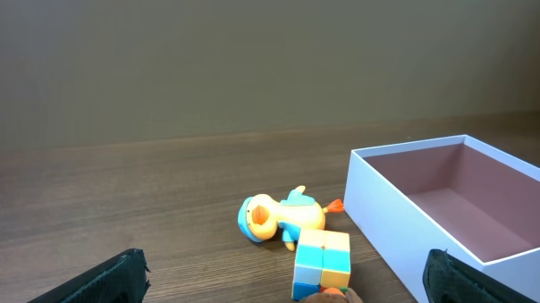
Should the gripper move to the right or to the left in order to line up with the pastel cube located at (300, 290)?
Right.
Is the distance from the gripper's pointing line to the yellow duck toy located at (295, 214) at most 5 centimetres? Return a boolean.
False
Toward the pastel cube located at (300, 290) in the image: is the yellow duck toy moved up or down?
Down.
